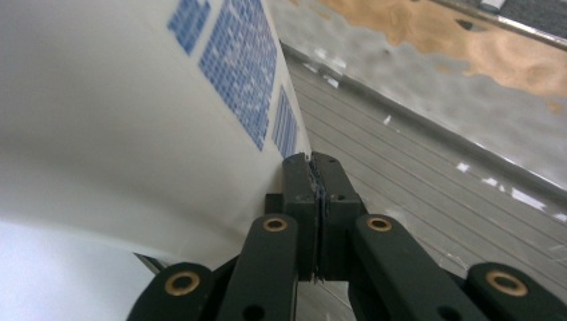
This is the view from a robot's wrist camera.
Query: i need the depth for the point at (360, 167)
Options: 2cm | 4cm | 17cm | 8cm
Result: 17cm
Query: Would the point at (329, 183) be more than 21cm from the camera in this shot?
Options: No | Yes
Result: No
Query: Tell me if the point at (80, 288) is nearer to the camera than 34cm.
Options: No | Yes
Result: Yes
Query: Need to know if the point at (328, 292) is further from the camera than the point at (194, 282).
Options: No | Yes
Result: Yes
